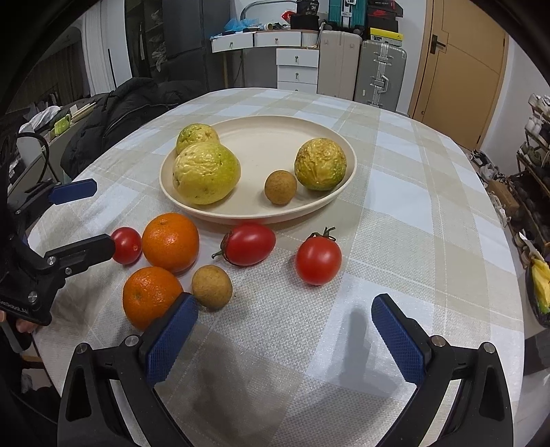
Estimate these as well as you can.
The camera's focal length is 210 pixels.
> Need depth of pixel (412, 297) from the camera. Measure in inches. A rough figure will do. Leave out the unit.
5
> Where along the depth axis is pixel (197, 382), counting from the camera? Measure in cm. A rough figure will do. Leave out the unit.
10
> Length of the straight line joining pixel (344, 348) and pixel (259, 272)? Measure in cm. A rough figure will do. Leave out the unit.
8
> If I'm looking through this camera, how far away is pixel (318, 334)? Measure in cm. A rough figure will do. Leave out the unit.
12
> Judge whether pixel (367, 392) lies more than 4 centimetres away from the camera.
Yes.
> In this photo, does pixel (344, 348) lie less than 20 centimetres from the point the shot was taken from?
Yes.
